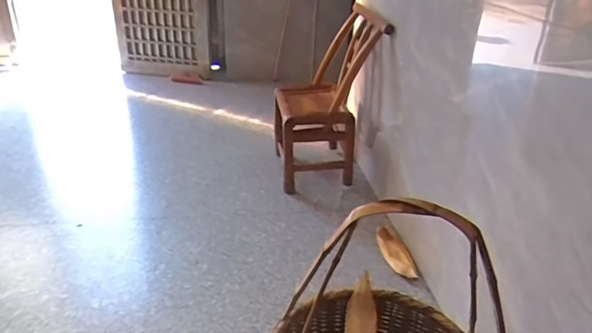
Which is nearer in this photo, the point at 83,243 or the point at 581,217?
the point at 581,217

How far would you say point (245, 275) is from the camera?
1.32 meters

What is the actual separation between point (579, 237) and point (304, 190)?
1054 mm

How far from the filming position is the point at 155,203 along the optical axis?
1613 millimetres

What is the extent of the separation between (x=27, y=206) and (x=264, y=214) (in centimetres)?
76.9

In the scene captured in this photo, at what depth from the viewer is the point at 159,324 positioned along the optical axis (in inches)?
46.02

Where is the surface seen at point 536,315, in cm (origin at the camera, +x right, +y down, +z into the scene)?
(43.5, 26.8, 85.5)

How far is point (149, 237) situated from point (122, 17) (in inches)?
56.15

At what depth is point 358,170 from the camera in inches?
74.84

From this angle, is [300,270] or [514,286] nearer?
[514,286]

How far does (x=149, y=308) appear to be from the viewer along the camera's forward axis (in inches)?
47.78

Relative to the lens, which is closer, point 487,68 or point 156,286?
point 156,286

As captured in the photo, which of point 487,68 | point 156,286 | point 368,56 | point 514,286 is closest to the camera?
point 514,286

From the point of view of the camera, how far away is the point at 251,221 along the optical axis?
5.090 ft

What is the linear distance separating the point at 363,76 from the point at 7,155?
136.4 cm

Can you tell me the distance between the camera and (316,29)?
8.242 feet

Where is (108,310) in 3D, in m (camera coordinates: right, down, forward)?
(-0.477, 0.366, 1.205)

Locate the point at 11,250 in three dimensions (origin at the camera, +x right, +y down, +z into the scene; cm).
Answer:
(-81.7, 24.1, 136.0)

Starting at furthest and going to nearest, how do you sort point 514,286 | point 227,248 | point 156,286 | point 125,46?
point 125,46, point 227,248, point 156,286, point 514,286

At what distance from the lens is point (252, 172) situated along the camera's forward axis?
1800mm

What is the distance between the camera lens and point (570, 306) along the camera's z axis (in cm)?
77.4

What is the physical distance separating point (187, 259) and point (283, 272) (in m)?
0.28

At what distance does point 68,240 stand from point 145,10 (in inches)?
54.40
